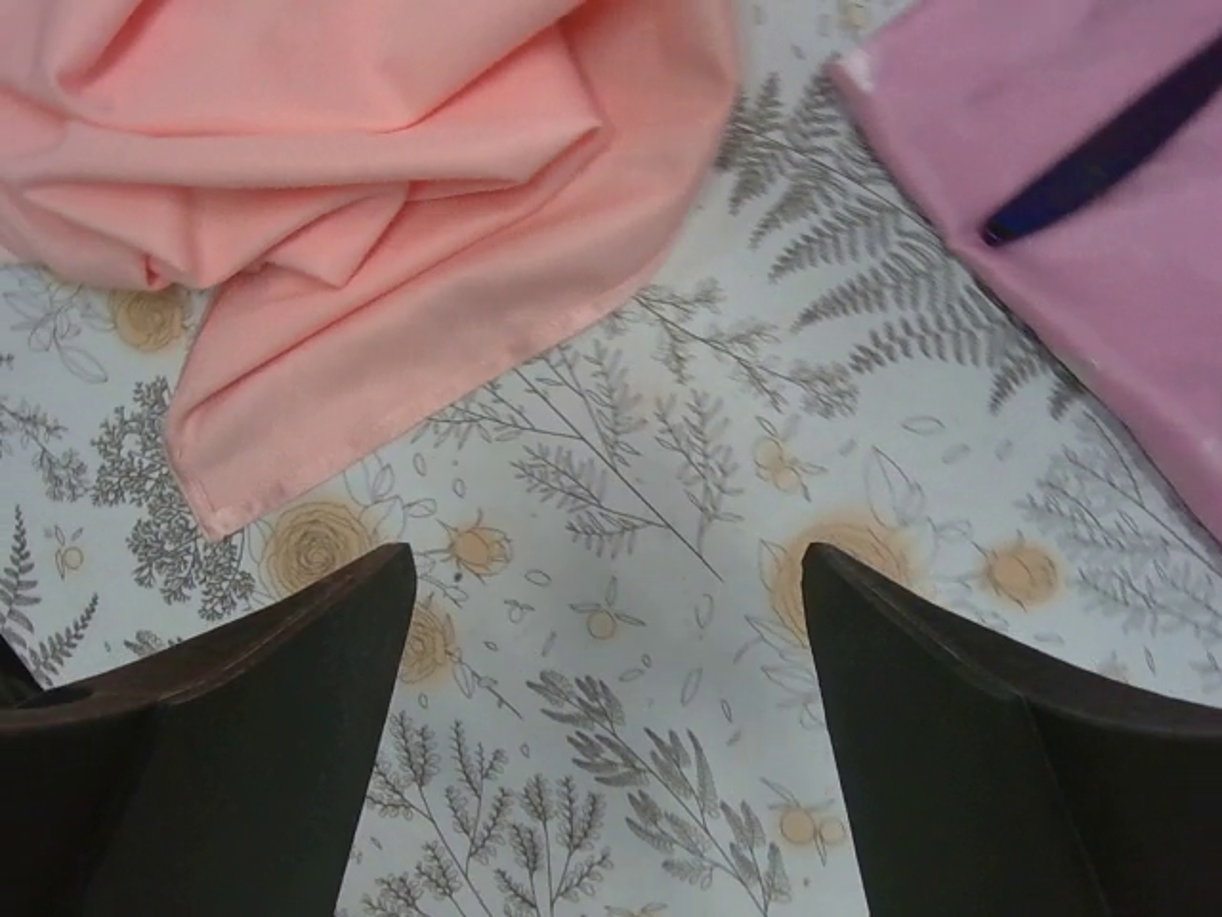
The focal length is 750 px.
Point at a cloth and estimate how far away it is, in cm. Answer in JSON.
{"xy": [426, 144], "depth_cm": 21.1}
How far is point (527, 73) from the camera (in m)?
0.21
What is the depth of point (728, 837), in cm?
24.0
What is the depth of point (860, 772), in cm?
11.4
